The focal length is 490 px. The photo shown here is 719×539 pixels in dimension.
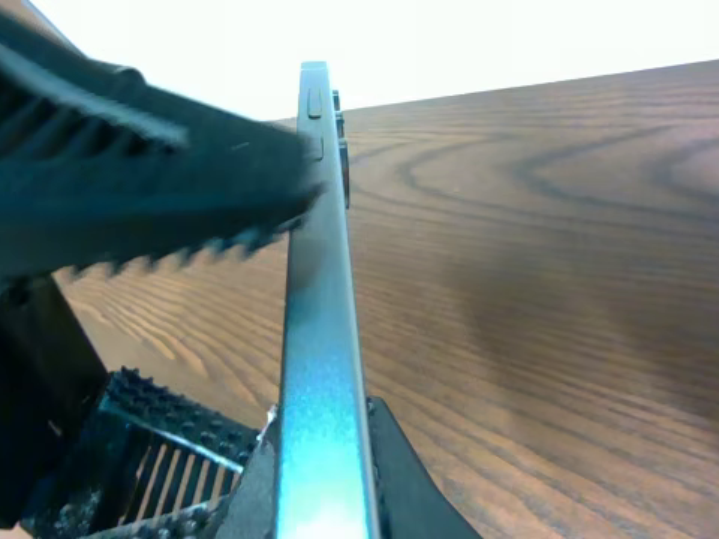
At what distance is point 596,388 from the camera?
10.70 inches

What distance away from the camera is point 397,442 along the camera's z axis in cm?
8.1

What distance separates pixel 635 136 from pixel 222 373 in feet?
1.216

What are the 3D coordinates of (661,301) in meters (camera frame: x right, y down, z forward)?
(0.166, 0.018, 0.283)

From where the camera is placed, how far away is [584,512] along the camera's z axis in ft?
0.793

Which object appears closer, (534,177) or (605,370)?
(605,370)

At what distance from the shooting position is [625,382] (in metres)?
0.267

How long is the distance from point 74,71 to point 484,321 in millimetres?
302

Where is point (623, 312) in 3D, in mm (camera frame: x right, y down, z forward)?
(149, 24, 289)

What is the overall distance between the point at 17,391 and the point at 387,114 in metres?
0.484

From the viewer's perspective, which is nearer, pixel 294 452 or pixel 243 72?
pixel 294 452

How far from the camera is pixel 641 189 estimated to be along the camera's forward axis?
1.083ft

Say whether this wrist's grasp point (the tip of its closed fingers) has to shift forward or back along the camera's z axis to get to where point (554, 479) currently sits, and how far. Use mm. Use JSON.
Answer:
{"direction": "forward", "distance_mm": 161}

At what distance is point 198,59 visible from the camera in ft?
2.113

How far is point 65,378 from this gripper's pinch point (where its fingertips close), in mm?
75

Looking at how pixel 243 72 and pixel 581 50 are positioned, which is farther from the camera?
pixel 243 72

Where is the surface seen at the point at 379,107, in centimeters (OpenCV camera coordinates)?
(2.1, -18.4, 55.2)

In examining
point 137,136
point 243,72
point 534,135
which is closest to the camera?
point 137,136

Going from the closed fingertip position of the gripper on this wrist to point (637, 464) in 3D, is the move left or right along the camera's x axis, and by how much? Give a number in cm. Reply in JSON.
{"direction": "right", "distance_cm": 14.1}

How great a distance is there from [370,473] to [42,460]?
0.100m

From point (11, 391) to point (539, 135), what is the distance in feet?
1.297

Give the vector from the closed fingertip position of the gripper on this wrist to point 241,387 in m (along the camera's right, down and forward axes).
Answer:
(-0.091, 0.065, 0.308)

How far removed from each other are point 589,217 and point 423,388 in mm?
158

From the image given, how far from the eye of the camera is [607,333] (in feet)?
0.939

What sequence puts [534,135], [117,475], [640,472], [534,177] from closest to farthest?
[117,475] → [640,472] → [534,177] → [534,135]

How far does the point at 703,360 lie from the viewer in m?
0.257

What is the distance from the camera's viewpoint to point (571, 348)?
0.291 meters
